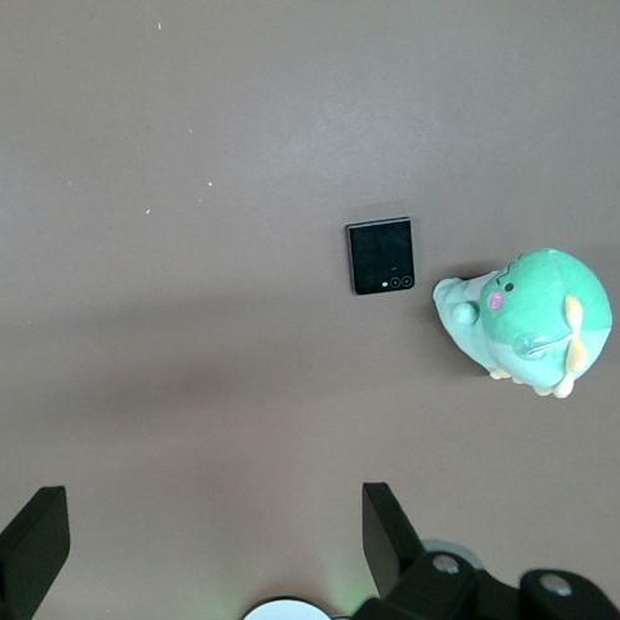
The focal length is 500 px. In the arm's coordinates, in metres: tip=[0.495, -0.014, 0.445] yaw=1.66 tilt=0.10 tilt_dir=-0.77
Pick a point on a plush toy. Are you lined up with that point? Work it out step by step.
Plush toy: at (528, 319)
Where the gripper would land: (264, 294)
Offset right in the image: about 0.232 m
Offset up in the image: about 0.002 m
Image right, in the arm's axes = (cos(yaw), sin(yaw)) = (cos(1.66), sin(1.66)) = (-0.089, 0.996)
Image up, in the arm's axes = (-sin(yaw), cos(yaw)) = (-0.996, -0.089)
Move = offset right * image right + offset up * image up = 0.232 * (-0.089, 0.996) + 0.002 * (-0.996, -0.089) = (-0.023, 0.231) m
New position = tip + move = (0.495, -0.014) + (-0.023, 0.231) = (0.472, 0.217) m
Length of the move = sqrt((-0.023)^2 + 0.231^2) = 0.232 m
Lined up (within 0.02 m)? 0.232 >= 0.02, so no
